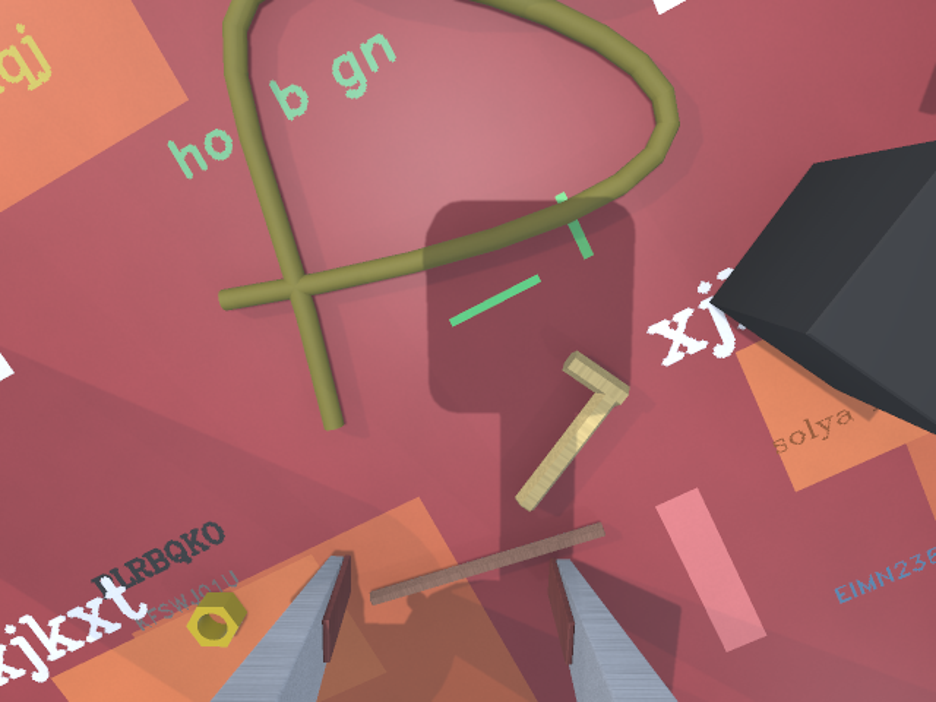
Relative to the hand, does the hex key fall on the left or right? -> right
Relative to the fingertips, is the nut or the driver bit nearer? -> the driver bit
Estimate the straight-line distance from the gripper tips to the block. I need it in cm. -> 12.0cm
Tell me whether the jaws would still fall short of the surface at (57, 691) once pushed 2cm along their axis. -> nope
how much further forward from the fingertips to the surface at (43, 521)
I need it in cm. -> 0.6cm
